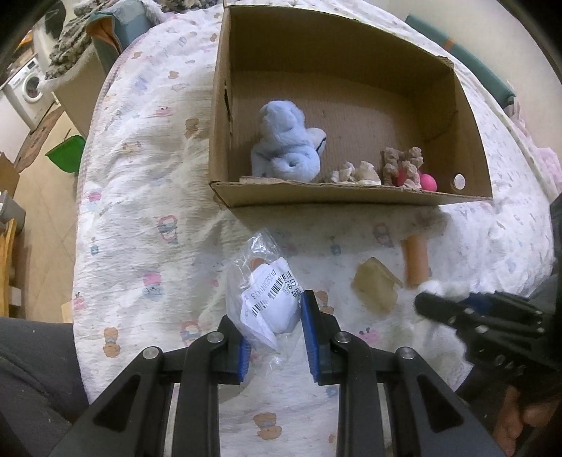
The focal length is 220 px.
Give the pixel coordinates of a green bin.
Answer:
[67,155]

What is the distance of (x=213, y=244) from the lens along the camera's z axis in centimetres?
17.2

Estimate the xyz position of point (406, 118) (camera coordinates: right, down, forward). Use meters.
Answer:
(0.186, -0.174, 0.237)

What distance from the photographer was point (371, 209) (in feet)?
0.695

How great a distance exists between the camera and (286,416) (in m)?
0.128

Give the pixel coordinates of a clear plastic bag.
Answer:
[270,299]

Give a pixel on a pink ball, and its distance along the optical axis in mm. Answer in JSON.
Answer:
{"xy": [429, 182], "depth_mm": 198}

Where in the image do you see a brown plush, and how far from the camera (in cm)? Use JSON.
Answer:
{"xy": [402, 165], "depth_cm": 20.6}

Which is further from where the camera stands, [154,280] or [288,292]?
[154,280]

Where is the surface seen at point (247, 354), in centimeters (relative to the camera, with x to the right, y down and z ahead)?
(-1.3, 4.8, 8.0)

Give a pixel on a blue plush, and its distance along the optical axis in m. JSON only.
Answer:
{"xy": [286, 146], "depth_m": 0.154}

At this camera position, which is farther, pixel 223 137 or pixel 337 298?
pixel 337 298

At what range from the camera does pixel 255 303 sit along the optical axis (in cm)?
9.8

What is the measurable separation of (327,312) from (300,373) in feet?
0.188

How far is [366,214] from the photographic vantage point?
210mm

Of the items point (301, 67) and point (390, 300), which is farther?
point (301, 67)

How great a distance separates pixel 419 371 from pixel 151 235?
0.683ft

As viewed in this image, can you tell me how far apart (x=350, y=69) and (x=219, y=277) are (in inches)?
11.22

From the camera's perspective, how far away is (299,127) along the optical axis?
6.07 inches

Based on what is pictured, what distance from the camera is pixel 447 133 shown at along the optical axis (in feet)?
0.640

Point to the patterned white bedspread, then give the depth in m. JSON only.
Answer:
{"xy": [141, 218], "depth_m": 0.173}

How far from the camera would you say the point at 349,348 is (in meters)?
0.071

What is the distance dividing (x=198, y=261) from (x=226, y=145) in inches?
3.87
